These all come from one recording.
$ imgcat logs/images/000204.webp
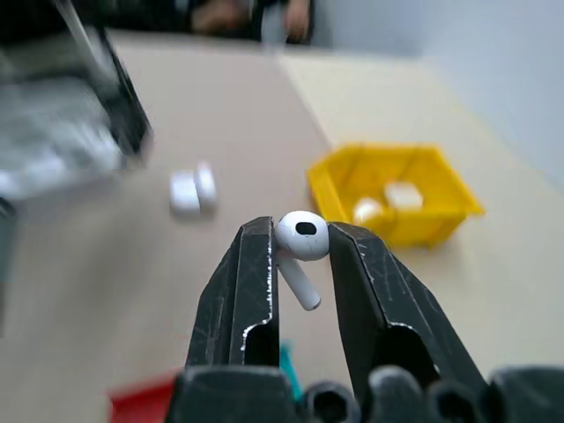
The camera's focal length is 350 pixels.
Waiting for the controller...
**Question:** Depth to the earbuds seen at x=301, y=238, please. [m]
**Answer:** roughly 0.095 m

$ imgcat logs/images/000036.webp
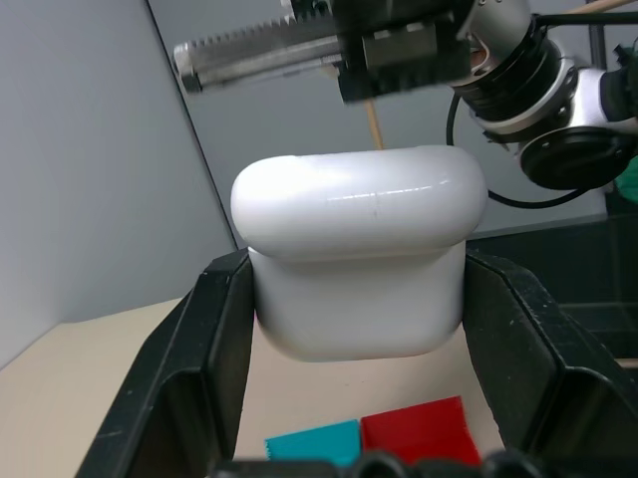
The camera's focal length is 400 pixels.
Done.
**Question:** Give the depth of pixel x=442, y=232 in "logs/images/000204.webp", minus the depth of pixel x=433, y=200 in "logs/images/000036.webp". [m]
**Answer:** 0.311 m

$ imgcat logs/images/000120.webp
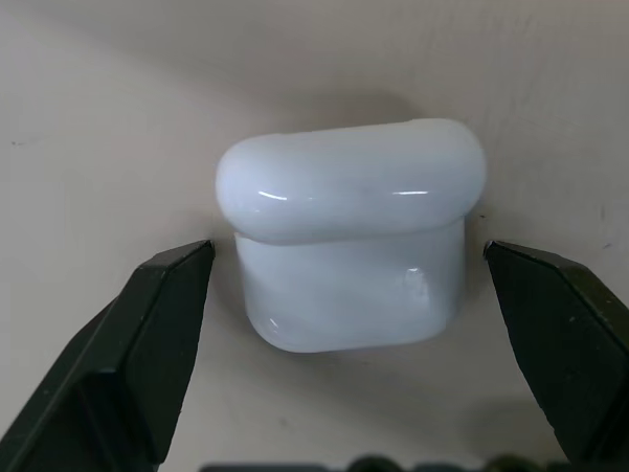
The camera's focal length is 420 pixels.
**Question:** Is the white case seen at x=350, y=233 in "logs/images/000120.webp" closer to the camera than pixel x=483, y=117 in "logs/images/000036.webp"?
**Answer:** yes

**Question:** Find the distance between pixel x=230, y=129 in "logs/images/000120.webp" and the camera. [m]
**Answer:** roughly 0.095 m

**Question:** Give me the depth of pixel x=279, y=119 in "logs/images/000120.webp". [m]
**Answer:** roughly 0.094 m

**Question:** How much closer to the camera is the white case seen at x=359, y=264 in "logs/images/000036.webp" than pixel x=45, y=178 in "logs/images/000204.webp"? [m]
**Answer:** 0.051 m

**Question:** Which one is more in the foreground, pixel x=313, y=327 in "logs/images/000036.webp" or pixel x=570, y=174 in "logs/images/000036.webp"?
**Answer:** pixel x=313, y=327 in "logs/images/000036.webp"

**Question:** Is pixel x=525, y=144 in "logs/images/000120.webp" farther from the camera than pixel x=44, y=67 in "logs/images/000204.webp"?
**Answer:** no

